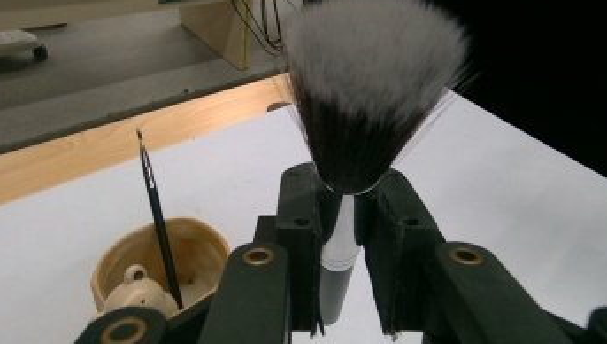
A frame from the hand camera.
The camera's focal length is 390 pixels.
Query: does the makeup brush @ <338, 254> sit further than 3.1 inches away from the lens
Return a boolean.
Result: True
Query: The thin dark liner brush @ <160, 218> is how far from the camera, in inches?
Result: About 9.3 inches.
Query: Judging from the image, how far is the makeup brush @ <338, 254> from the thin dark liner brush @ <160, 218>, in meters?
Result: About 0.164 meters.
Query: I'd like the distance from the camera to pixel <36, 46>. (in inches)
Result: About 60.9 inches.
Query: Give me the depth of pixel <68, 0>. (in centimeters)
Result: About 118.1 centimeters.
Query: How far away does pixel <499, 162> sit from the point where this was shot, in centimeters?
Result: About 47.6 centimeters.
